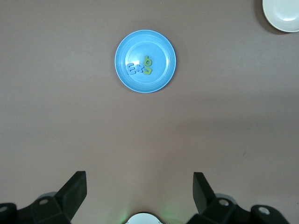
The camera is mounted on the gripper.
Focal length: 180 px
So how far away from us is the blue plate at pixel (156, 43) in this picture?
I'd say 0.589 m.
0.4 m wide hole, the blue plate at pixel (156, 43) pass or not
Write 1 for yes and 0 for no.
1
